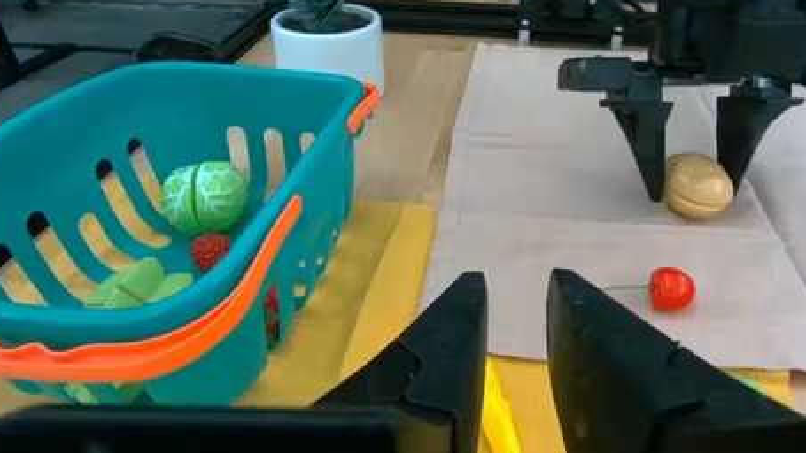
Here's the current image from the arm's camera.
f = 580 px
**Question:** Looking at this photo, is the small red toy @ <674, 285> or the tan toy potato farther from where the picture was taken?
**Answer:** The tan toy potato

